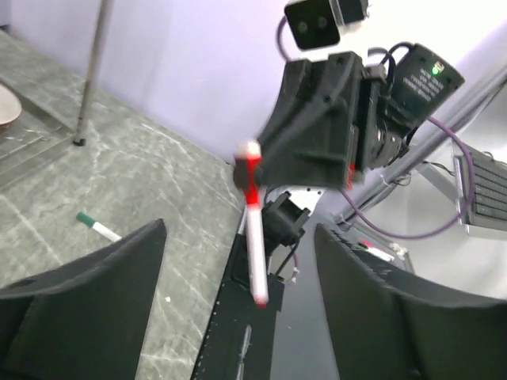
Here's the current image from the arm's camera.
Query: To put the green-ended pen located at (83, 218) at the white pen located at (249, 152), which way in the frame must it move? Answer with up or down.
Result: Up
Query: Getting the green-ended pen located at (83, 218) to the white pen located at (249, 152) means moving it which way on screen, right or left?
Result: Right
Query: depth check: moving the white pen located at (249, 152) to the green-ended pen located at (83, 218), does it go closer to the camera or farther from it?
Result: Farther
